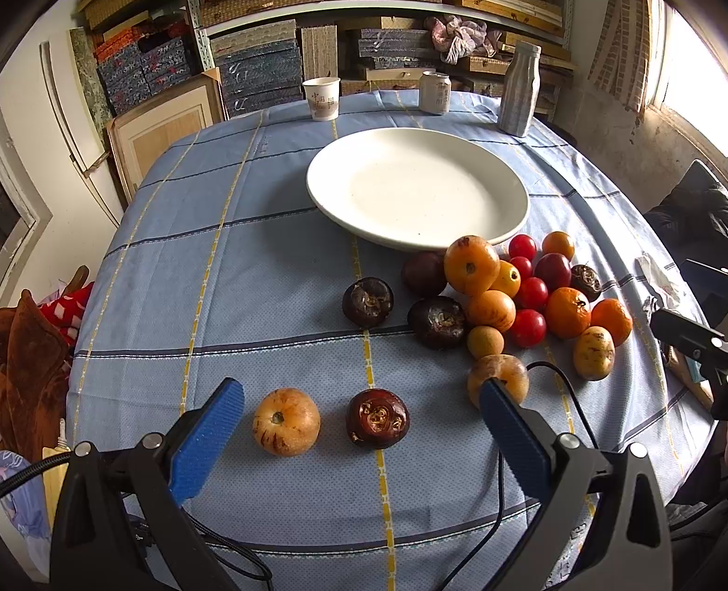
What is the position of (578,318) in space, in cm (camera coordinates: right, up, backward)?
(17.8, -1.8, -18.9)

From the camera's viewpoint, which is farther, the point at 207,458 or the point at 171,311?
the point at 171,311

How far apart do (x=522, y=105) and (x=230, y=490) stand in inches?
27.44

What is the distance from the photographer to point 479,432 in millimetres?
177

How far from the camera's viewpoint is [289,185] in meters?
0.349

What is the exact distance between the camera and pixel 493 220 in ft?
0.941

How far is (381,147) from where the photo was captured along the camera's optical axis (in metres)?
0.366

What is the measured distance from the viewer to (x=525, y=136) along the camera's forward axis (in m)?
0.455

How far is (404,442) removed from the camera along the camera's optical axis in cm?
17.7

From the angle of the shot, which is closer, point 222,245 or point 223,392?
point 223,392

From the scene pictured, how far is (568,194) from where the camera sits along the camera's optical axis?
336mm

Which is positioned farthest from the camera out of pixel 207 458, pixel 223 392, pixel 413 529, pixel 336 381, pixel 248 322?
pixel 248 322

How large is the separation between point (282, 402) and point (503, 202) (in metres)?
0.310

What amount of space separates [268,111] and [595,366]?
27.98 inches

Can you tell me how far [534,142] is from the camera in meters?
0.448

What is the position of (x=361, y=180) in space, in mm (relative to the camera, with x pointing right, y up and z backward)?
(-3, 141, -332)

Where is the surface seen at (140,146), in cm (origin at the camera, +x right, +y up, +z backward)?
(-106.8, 72.6, -91.8)

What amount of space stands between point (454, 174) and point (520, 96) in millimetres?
291

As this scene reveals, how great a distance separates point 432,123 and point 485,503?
57.5 cm

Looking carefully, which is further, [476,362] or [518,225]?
[518,225]

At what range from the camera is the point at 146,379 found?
20.0 cm

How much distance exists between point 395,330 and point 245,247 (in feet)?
0.596

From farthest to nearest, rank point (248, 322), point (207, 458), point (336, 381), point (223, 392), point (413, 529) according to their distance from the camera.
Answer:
point (248, 322) → point (336, 381) → point (413, 529) → point (223, 392) → point (207, 458)
